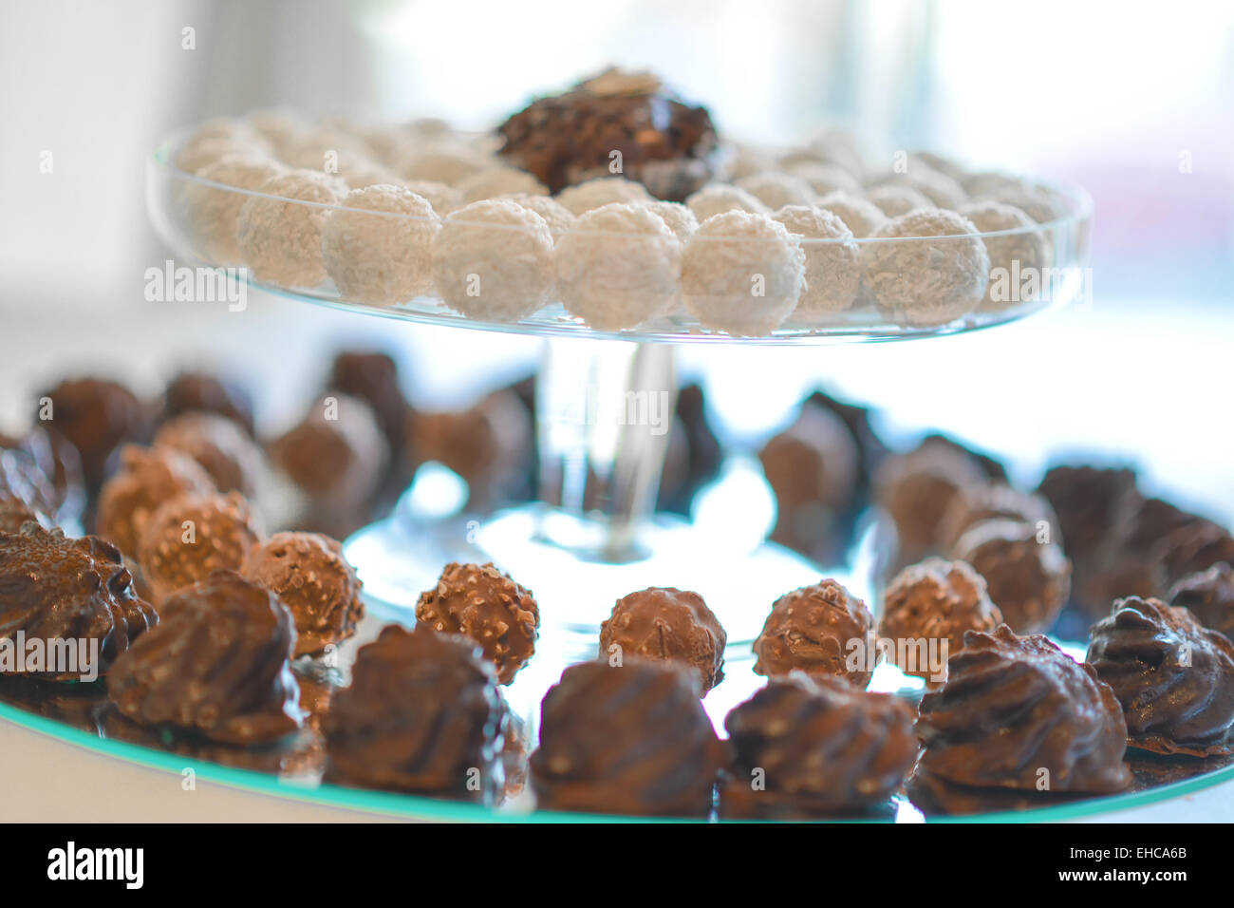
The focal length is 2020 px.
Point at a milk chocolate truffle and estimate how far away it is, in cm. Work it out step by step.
Pixel: (1023, 720)
Edges: (925, 695), (1124, 743)
Size in pixels = √((1124 - 925)² + (743 - 695)²) = 205 px
Actual size ≈ 4.3 cm
Distance = focal length × actual size / size in pixels = 2020 × 4.3 / 205 = 42.4 cm
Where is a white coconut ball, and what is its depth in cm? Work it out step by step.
Pixel: (618, 267)
Edges: (568, 309), (667, 225)
Size in pixels = √((667 - 568)² + (309 - 225)²) = 130 px
Actual size ≈ 2.8 cm
Distance = focal length × actual size / size in pixels = 2020 × 2.8 / 130 = 43.5 cm
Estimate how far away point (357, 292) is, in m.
0.453
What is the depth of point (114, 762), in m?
0.435
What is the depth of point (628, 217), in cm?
44.0
